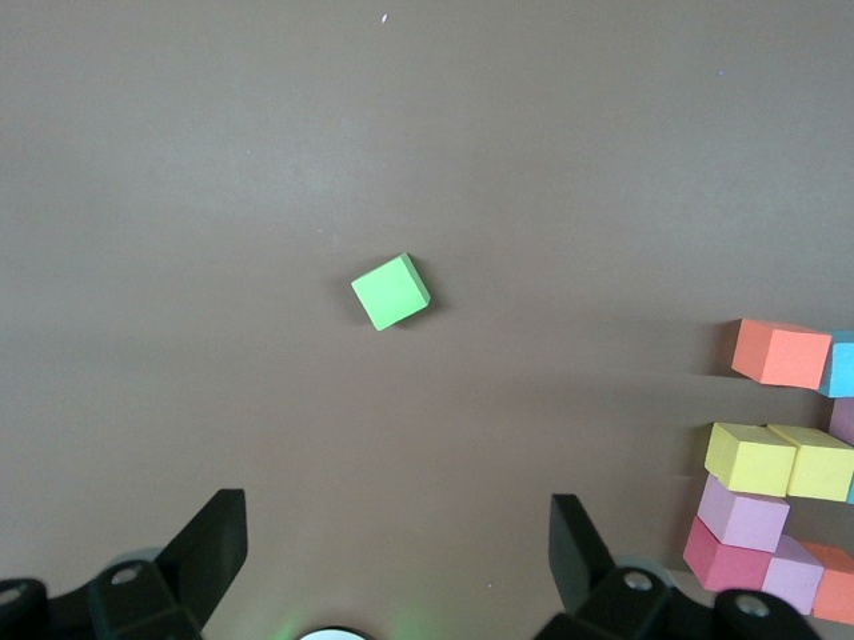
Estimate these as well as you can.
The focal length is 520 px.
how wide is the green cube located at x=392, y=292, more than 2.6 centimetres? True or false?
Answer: true
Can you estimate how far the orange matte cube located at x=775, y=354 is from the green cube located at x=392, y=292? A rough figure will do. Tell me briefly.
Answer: Best guess: 40 centimetres.
